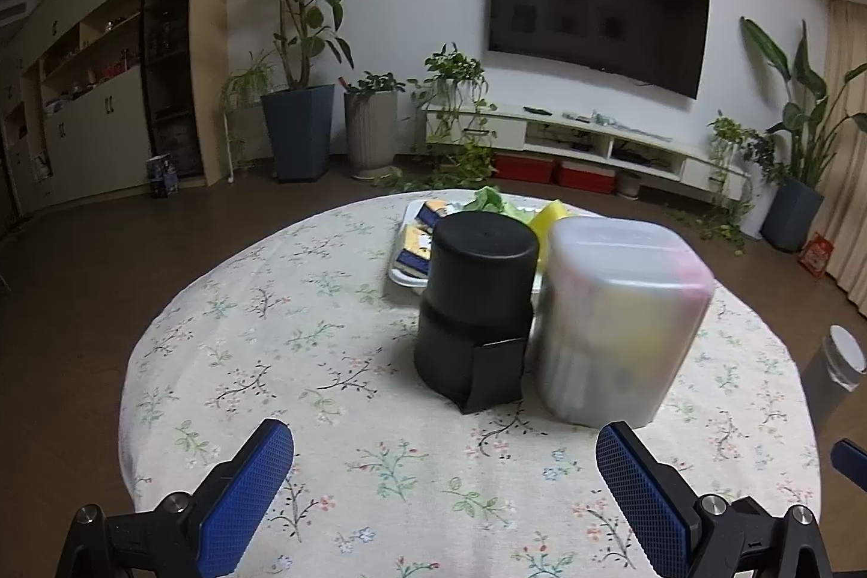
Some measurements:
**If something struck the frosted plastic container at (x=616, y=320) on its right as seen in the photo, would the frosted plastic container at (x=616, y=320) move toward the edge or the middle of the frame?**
the middle

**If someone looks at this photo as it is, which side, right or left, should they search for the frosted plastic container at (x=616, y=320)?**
right

